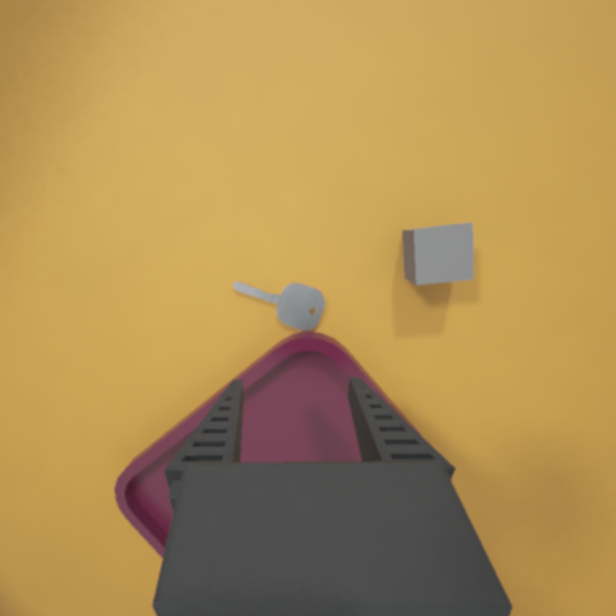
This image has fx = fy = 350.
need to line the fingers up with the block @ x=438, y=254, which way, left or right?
Right

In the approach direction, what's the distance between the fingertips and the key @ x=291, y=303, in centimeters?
6.2 centimeters

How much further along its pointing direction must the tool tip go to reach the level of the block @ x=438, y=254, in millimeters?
41 millimeters

